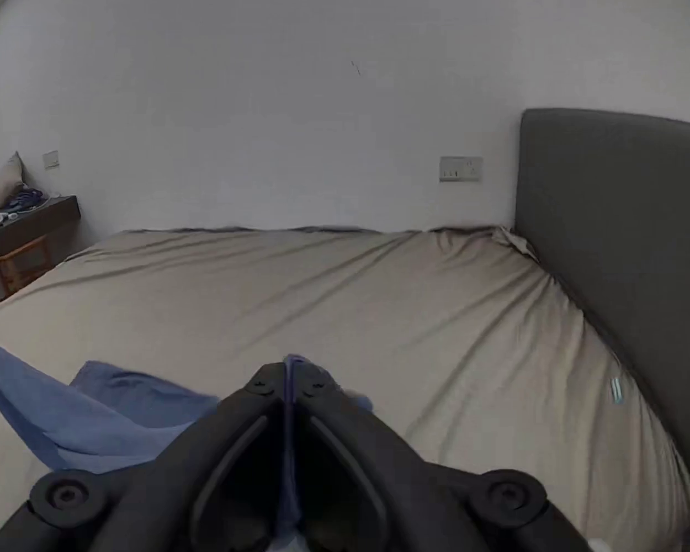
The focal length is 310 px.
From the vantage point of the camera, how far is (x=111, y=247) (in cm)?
117.4

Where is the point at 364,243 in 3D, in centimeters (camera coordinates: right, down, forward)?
(7.2, -11.9, 117.1)

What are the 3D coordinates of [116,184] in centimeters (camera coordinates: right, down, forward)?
(-116.0, -45.1, 126.6)

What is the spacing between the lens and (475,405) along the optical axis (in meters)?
0.513

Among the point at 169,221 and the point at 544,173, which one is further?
the point at 169,221

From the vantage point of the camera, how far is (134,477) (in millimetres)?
49

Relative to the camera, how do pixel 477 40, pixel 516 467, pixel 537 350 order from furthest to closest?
pixel 477 40, pixel 537 350, pixel 516 467

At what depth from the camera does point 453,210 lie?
4.049 feet

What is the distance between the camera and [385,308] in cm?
79.7

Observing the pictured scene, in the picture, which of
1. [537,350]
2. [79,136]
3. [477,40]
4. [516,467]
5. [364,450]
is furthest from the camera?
[79,136]

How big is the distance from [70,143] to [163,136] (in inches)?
27.51

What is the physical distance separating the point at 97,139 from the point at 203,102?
68.0cm

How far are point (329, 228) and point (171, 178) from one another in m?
0.769

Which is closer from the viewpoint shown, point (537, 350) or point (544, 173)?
point (537, 350)

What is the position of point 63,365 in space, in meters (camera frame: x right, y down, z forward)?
(-0.657, 0.246, 0.531)

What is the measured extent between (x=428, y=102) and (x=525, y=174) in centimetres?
45.6

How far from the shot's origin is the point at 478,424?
47.7cm

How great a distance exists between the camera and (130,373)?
1.815 ft

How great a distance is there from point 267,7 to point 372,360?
1.254m

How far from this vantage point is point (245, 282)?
3.012 feet

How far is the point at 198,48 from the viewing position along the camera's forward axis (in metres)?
0.951

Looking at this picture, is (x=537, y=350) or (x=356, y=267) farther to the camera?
(x=356, y=267)

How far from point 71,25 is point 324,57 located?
4.692 ft
